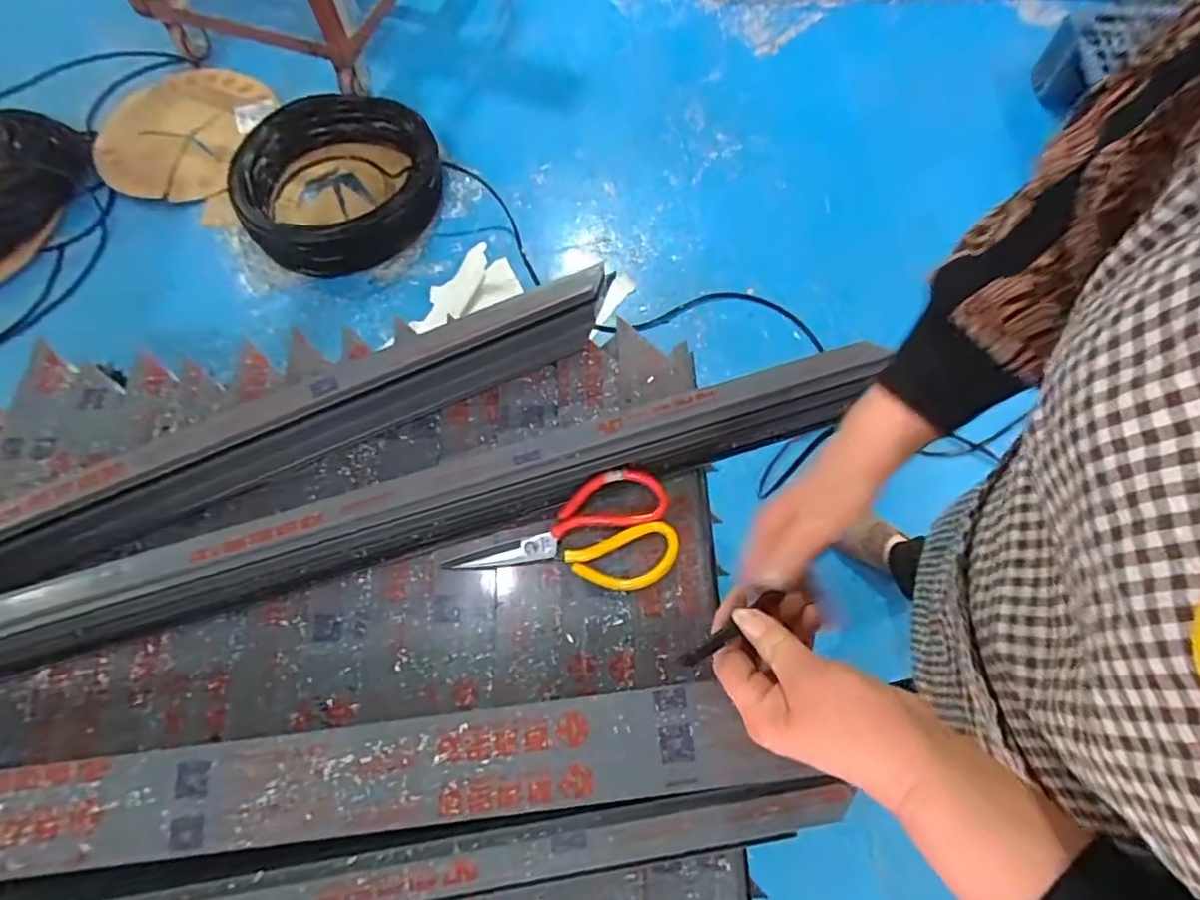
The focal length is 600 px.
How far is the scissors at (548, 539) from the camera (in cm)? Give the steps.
Opposite edges: (459, 569), (636, 469)
Actual span across the view ≈ 18.6 cm
Apparent span = sqrt((636 - 459)^2 + (569 - 469)^2) = 203 px
Depth = focal length * actual span / apparent span = 600 * 18.6 / 203 = 55.0 cm
